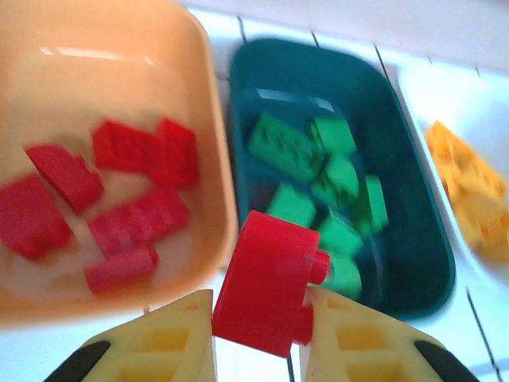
Is the red lego located at column 276, row 259's pixel column index in the image higher than the red plastic brick located at column 78, row 185's? Return JSON.

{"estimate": "yes"}

In which direction, left or right, would the red plastic brick located at column 78, row 185 travel across the frame if it were brought toward the middle? Return JSON.

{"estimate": "right"}

